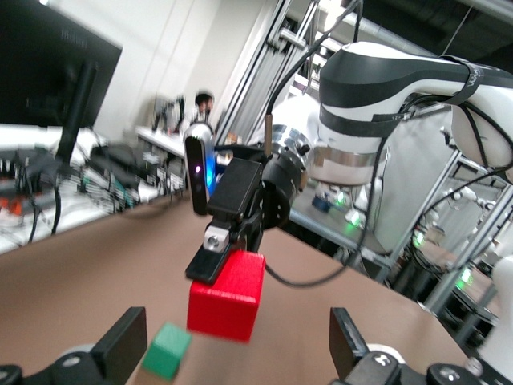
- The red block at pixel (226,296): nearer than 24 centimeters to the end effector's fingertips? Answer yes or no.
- Yes
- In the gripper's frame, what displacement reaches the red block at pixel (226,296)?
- 1.8 centimeters left; 3.2 centimeters down; 9.8 centimeters forward
